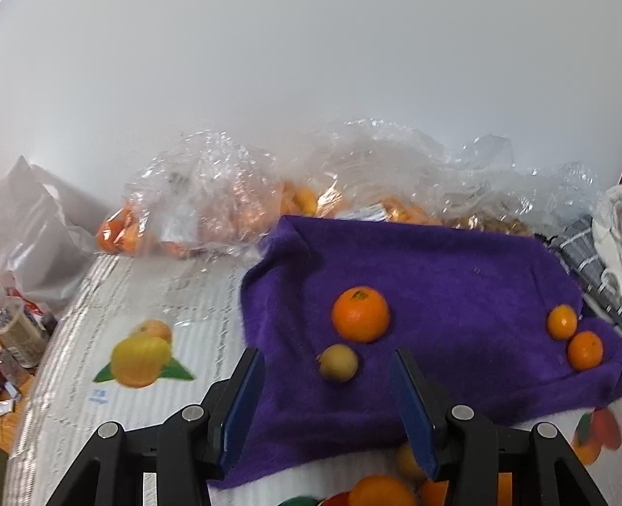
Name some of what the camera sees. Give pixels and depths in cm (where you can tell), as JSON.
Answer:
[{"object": "bottle", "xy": [10, 321]}, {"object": "orange", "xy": [360, 314], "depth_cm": 20.3}, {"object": "white bag", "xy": [30, 233]}, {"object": "small yellow-green fruit", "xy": [338, 362], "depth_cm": 18.3}, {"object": "purple towel", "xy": [454, 291], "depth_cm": 27.0}]

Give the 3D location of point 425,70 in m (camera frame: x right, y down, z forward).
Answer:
(0.143, -0.242, 0.318)

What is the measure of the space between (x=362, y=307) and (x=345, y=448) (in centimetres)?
9.7

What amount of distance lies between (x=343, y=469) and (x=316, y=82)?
389 millimetres

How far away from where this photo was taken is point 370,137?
33.0cm

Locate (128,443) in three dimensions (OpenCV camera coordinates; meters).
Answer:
(-0.052, 0.051, 0.059)

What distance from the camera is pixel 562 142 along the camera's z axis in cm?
35.7

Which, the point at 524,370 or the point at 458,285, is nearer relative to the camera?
the point at 524,370

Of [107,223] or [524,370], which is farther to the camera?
[107,223]

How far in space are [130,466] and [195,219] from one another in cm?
25.4

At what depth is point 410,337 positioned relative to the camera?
0.732 feet

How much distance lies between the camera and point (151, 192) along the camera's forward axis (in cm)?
27.8

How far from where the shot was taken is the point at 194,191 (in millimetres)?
285

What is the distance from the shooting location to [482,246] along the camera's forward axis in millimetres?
310

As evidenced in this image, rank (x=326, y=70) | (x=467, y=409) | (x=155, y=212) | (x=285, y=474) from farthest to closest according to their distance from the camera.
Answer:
(x=326, y=70) → (x=155, y=212) → (x=285, y=474) → (x=467, y=409)

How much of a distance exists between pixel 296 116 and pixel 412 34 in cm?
18.8

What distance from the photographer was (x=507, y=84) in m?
0.32

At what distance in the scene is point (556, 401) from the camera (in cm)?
14.9
